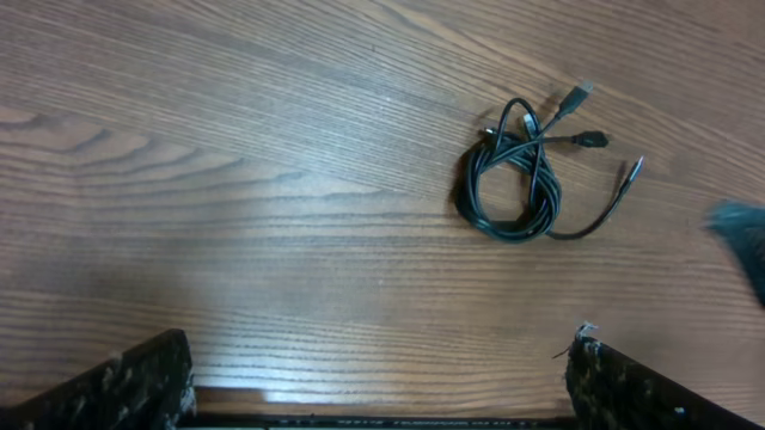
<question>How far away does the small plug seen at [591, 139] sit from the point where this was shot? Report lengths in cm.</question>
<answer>37.2</answer>
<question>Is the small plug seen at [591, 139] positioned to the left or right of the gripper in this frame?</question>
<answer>right</answer>
